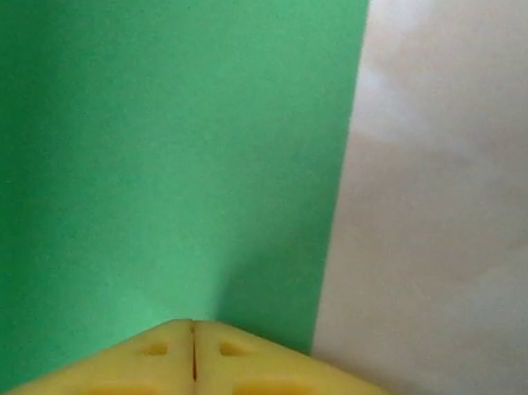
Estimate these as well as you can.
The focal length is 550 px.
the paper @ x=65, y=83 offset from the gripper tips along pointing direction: 3.5 centimeters
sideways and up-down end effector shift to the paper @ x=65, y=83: Left: 2.5 centimeters, then up: 3.6 centimeters
